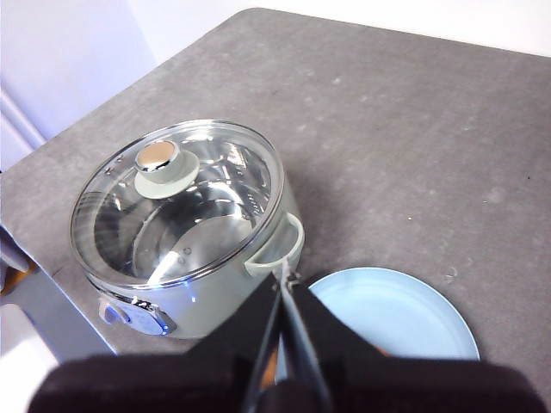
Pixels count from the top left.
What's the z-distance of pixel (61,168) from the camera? About 0.722 m from the camera.
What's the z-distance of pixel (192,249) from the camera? About 0.523 m from the camera.
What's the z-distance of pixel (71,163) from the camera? About 0.727 m from the camera.
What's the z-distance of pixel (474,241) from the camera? About 0.469 m from the camera.
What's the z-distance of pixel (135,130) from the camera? About 0.759 m from the camera.
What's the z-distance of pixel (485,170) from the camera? About 0.533 m from the camera.
